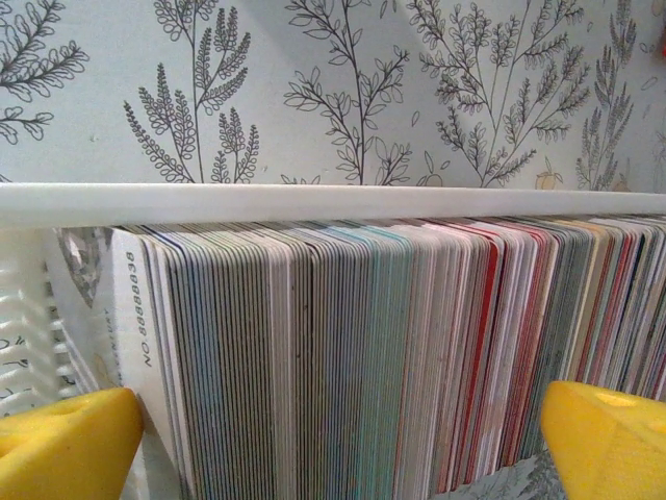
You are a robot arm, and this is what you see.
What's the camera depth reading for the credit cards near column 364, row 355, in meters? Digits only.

0.096

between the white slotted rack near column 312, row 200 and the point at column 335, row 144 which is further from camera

point at column 335, row 144

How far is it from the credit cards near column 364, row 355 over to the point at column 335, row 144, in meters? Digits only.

0.074

